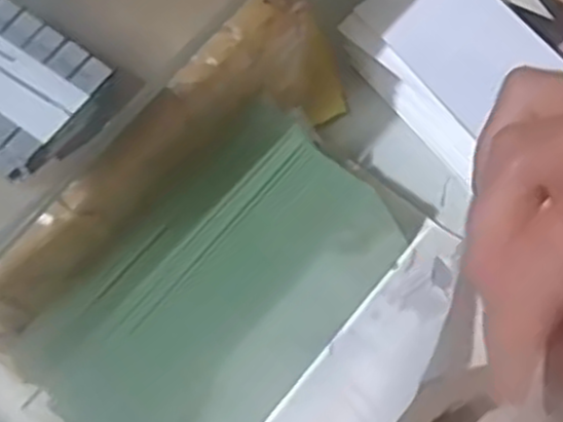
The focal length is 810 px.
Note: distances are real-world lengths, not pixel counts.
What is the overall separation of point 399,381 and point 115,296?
11.8 cm

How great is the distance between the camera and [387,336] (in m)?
0.336

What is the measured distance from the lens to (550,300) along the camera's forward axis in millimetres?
173

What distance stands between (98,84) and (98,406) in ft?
0.411

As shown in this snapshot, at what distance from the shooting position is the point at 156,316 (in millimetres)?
346

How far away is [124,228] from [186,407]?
7.6 cm

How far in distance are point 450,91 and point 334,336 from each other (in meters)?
0.114

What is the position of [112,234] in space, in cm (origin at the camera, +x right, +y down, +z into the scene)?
(-6.2, 0.9, 32.5)

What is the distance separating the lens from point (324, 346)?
1.141 feet

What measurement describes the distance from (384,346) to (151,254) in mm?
104

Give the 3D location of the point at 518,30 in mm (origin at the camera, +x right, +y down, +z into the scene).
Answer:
(101, -78, 337)

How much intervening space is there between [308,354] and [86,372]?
0.086 m

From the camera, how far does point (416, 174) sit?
0.372 meters

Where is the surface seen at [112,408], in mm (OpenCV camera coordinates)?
(-62, 75, 328)

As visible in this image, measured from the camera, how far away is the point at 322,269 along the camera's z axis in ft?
1.179

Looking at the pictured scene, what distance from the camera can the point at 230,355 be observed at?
35.1 cm

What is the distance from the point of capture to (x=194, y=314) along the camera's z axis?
35.1 cm

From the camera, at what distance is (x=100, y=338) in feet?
1.099
